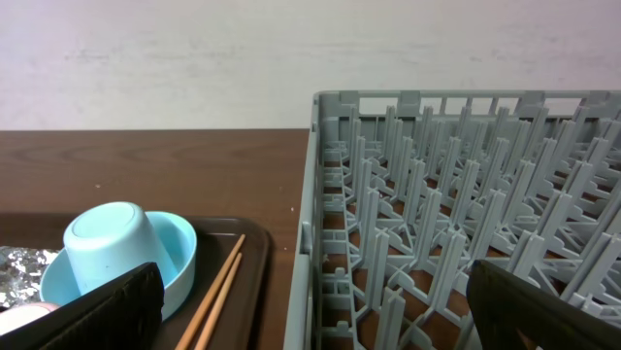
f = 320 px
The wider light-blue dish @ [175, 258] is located 0.25 meters from the end effector's fingertips.
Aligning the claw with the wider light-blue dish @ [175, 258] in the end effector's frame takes 0.13 meters to the left and 0.13 meters down.
